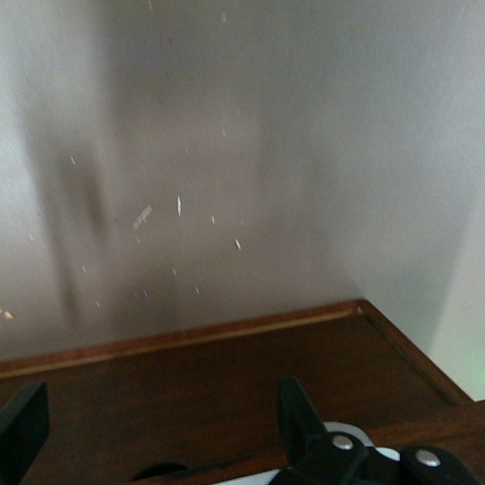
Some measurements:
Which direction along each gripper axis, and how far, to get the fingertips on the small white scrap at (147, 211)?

Left: 0.6 in / up: 3.0 in / forward: 2.9 in

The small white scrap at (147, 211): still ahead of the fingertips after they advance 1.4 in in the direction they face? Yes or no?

Yes

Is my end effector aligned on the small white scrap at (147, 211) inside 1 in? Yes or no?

No

